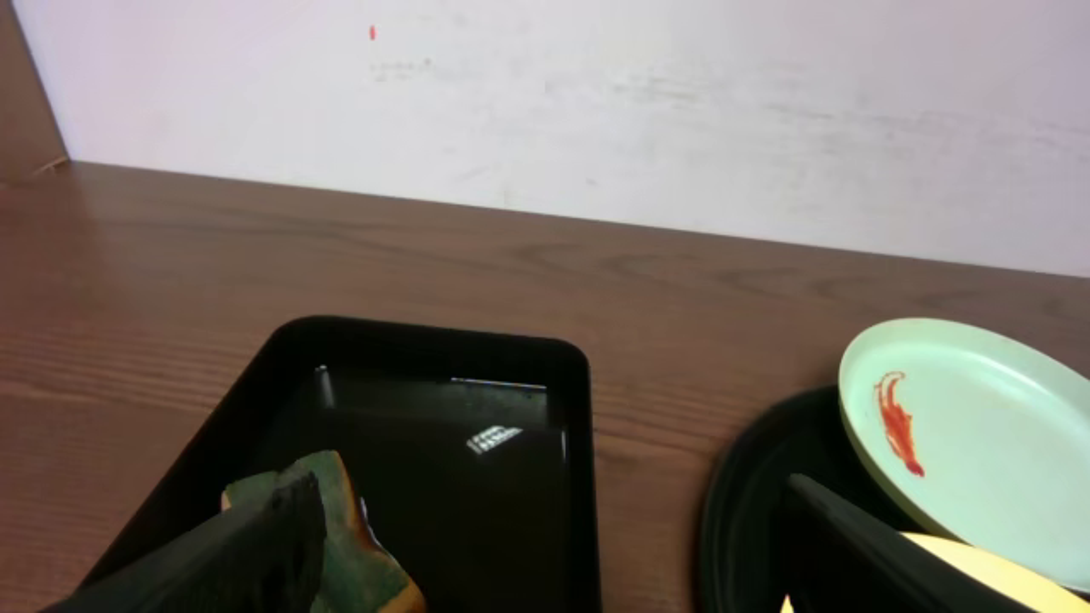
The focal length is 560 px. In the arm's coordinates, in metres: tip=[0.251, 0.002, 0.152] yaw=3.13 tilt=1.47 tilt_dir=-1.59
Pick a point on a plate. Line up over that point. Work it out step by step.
Plate: at (963, 407)
Spot straight below the gripper: below the picture
Gap right in the picture ≈ 0.284 m
Gap up in the picture ≈ 0.205 m
Picture right, in the arm's axes = (cos(yaw), sin(yaw)) = (cos(3.13), sin(3.13)) = (-1.000, 0.012)
Picture up, in the arm's axes = (-sin(yaw), cos(yaw)) = (-0.012, -1.000)
Move = gap right × picture right + gap up × picture up = 0.284 × (-1.000, 0.012) + 0.205 × (-0.012, -1.000) = (-0.286, -0.202) m
New position = tip + move = (0.251, 0.002) + (-0.286, -0.202) = (-0.035, -0.200) m
Length of the move = √((-0.286)² + (-0.202)²) = 0.350 m
Lined up to begin with (within 0.02 m)? 0.350 ≥ 0.02, so no
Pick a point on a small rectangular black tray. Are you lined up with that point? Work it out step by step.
Small rectangular black tray: at (387, 392)
Spot straight below the gripper: below the picture
Gap right in the picture ≈ -0.084 m
Gap up in the picture ≈ 0.202 m
Picture right, in the arm's axes = (cos(yaw), sin(yaw)) = (cos(3.13), sin(3.13)) = (-1.000, 0.012)
Picture up, in the arm's axes = (-sin(yaw), cos(yaw)) = (-0.012, -1.000)
Move = gap right × picture right + gap up × picture up = -0.084 × (-1.000, 0.012) + 0.202 × (-0.012, -1.000) = (0.082, -0.203) m
New position = tip + move = (0.251, 0.002) + (0.082, -0.203) = (0.333, -0.201) m
Length of the move = √(0.082² + (-0.203)²) = 0.219 m
Lined up (within 0.02 m)? 0.219 ≥ 0.02, so no
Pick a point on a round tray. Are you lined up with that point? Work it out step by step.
Round tray: at (792, 441)
Spot straight below the gripper: below the picture
Gap right in the picture ≈ 0.166 m
Gap up in the picture ≈ 0.180 m
Picture right, in the arm's axes = (cos(yaw), sin(yaw)) = (cos(3.13), sin(3.13)) = (-1.000, 0.012)
Picture up, in the arm's axes = (-sin(yaw), cos(yaw)) = (-0.012, -1.000)
Move = gap right × picture right + gap up × picture up = 0.166 × (-1.000, 0.012) + 0.180 × (-0.012, -1.000) = (-0.168, -0.178) m
New position = tip + move = (0.251, 0.002) + (-0.168, -0.178) = (0.083, -0.176) m
Length of the move = √((-0.168)² + (-0.178)²) = 0.245 m
Lined up (within 0.02 m)? 0.245 ≥ 0.02, so no
